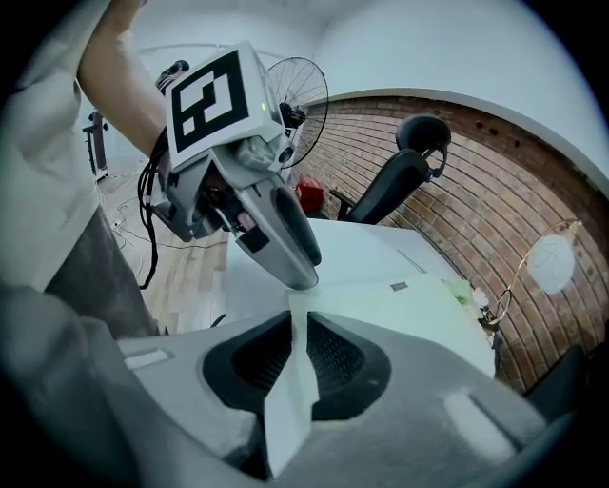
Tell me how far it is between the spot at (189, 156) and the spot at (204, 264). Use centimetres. 119.0 centimetres
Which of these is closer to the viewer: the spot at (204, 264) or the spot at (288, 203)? the spot at (288, 203)
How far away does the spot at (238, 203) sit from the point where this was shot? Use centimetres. 10.6 centimetres
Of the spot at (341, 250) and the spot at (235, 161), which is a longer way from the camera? the spot at (341, 250)
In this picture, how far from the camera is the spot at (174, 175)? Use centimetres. 9.0 centimetres
